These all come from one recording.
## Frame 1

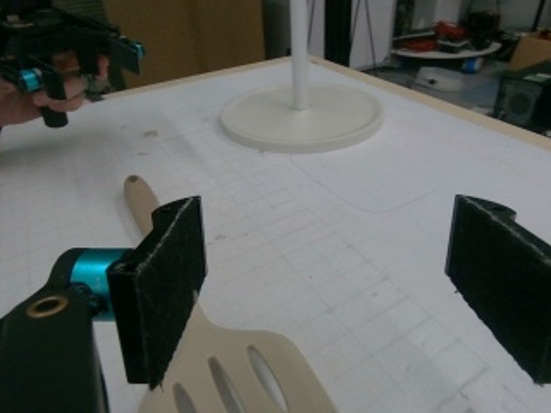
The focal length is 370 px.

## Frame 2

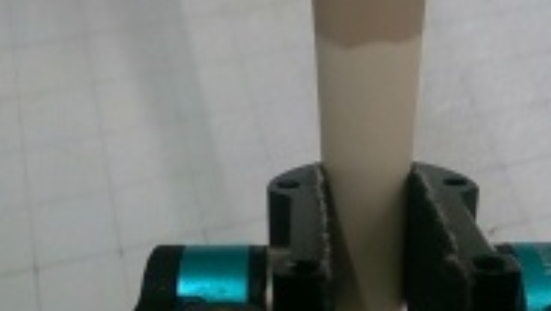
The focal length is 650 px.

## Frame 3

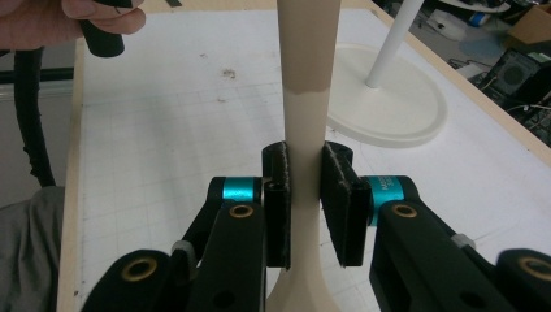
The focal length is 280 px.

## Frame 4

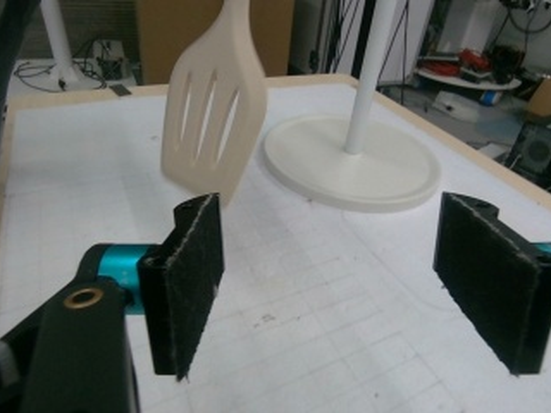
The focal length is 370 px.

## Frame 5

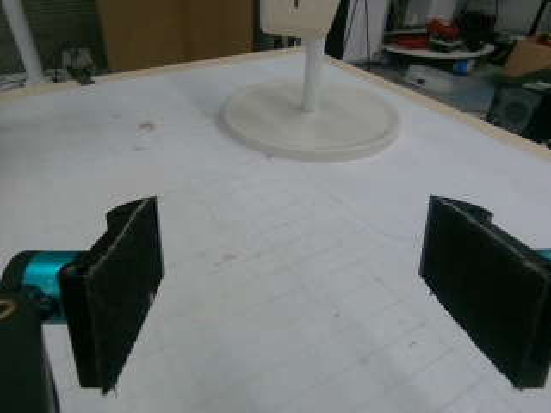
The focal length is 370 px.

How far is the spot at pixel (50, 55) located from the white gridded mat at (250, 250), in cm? 292.6 cm.
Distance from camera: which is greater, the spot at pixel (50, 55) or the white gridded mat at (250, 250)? The spot at pixel (50, 55).
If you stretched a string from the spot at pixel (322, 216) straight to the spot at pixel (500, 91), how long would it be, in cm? 163.2 cm.
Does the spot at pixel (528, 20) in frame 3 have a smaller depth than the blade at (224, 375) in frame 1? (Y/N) N.
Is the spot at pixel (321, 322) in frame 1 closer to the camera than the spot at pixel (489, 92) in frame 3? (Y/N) Y.
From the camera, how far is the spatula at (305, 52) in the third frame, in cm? 7.6 cm.
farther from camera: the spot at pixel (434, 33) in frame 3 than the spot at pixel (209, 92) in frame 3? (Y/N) Y.
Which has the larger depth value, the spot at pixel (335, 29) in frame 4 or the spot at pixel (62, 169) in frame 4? The spot at pixel (335, 29) in frame 4.
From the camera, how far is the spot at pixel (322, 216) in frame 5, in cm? 30.5 cm.
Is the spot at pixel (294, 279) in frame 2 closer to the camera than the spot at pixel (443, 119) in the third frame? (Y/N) Y.
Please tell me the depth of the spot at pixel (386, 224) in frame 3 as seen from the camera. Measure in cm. 6.7 cm.
